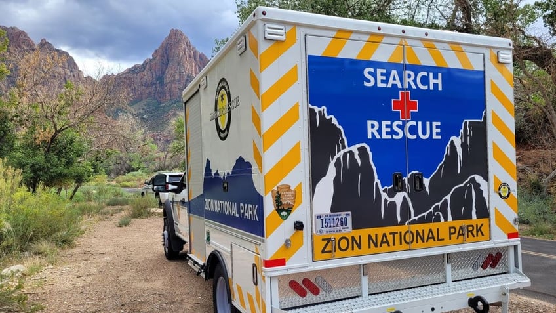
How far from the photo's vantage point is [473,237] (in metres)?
3.99

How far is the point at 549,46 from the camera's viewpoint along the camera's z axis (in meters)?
15.5

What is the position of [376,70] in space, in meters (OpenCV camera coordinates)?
(0.87, -0.76, 3.70)

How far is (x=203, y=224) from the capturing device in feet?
17.9

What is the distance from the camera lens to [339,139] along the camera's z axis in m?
3.53

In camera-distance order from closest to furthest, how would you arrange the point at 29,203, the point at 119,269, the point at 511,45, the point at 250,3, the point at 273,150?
1. the point at 273,150
2. the point at 511,45
3. the point at 119,269
4. the point at 29,203
5. the point at 250,3

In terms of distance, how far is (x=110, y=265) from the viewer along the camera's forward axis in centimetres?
852

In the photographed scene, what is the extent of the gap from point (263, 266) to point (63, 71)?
27.1m

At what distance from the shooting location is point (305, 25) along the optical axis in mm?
3453

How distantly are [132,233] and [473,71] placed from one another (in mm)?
11470

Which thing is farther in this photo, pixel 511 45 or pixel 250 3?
pixel 250 3

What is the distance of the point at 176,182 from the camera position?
25.4ft

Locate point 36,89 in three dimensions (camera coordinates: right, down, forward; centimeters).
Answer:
(-1084, -300, 1878)

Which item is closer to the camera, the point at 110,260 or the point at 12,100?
the point at 110,260

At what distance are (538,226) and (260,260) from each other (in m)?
10.5

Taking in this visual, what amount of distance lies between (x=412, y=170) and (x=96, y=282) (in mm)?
5828

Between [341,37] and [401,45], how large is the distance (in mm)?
610

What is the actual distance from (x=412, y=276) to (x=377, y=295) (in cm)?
42

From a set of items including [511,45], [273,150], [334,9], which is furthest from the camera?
[334,9]

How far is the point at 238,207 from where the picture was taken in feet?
12.8

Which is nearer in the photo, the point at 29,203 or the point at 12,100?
the point at 29,203

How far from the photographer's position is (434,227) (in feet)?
12.6

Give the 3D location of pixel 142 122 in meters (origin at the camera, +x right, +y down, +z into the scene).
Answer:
(-21.47, -5.41, 66.38)
